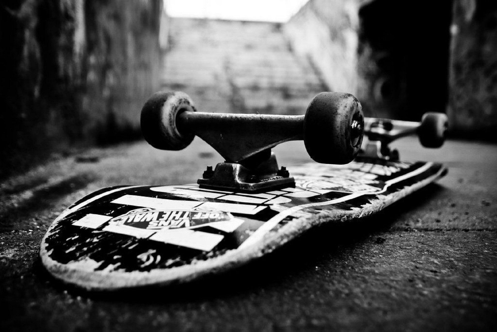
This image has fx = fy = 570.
Q1. Report the longest visible dimension of the skateboard truck near <255, 137>. I need it in centimetres. Round it. Format: JSON
A1. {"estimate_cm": 18}

Q2. I want to know how far the skateboard truck near <255, 137> is from the skateboard wheel near <333, 128>. I need it in centimetres. Round it. Format: JSON
A2. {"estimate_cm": 8}

